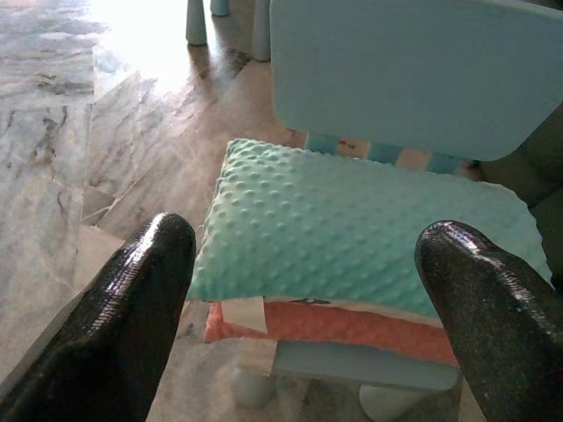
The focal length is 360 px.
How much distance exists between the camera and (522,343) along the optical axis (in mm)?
64

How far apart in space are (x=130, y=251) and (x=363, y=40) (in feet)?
1.312

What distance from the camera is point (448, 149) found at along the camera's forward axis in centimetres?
50.2

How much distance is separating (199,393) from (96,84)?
1.045 m

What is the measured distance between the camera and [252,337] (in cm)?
46.0

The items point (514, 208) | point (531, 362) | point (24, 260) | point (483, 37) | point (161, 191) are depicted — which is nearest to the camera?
point (531, 362)

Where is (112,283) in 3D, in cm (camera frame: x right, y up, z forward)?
(-3.2, -1.4, 6.7)

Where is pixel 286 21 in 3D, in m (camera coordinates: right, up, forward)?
(0.002, 0.209, 0.393)

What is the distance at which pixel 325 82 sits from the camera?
0.442m

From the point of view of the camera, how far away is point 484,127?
1.547 feet

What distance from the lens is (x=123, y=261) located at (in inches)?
2.87

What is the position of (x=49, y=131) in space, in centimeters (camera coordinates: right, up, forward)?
(-70.4, 23.8, 106.7)

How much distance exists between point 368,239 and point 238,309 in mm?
166

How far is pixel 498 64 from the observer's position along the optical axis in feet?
1.334

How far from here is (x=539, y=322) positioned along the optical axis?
0.060 meters

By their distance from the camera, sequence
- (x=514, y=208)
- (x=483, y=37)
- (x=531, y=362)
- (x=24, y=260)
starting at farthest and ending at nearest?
(x=24, y=260) > (x=514, y=208) > (x=483, y=37) > (x=531, y=362)

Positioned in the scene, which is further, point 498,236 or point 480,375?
point 498,236

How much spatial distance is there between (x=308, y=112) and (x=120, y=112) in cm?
89.3

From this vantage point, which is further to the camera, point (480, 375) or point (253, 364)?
point (253, 364)

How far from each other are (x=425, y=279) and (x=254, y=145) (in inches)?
16.96

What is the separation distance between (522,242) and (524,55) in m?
0.214

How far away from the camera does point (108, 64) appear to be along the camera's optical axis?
4.188 ft
